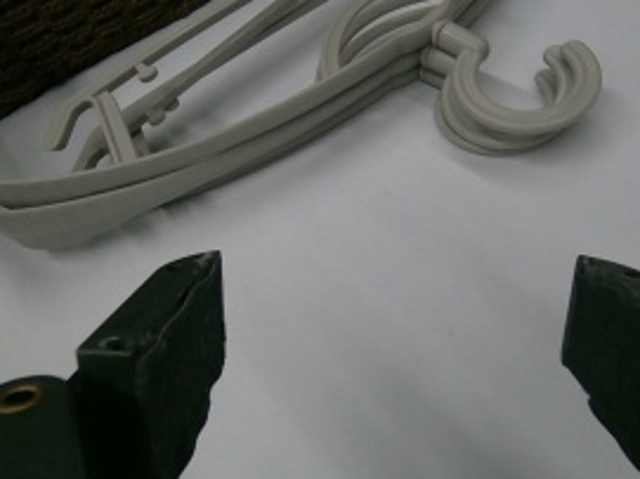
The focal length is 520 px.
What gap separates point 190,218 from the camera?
26.5cm

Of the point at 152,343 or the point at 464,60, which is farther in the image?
the point at 464,60

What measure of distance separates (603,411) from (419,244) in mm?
137

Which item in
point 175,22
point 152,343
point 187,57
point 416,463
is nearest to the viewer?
point 152,343

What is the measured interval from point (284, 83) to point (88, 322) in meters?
0.175

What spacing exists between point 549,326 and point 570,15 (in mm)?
201

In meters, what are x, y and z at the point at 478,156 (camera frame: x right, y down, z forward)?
(0.075, -0.039, 0.240)

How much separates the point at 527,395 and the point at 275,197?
0.148 metres

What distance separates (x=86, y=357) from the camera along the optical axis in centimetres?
6.8

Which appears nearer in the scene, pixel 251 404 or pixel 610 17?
pixel 251 404

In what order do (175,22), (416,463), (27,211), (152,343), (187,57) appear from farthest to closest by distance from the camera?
(175,22) → (187,57) → (27,211) → (416,463) → (152,343)

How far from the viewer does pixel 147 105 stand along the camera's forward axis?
28.5 centimetres

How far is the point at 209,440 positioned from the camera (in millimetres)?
191

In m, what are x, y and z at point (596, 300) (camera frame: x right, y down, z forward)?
(0.048, 0.011, 0.087)

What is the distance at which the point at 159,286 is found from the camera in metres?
0.086

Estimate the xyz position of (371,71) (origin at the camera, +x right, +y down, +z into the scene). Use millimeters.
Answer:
(26, -83, 253)

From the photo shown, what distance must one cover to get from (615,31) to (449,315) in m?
0.193

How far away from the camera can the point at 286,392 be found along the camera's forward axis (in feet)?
0.635

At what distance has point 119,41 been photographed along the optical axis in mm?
384

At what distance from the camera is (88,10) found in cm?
36.2

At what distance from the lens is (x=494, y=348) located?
0.183 meters

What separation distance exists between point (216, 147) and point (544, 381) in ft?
0.553

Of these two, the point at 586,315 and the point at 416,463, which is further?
the point at 416,463
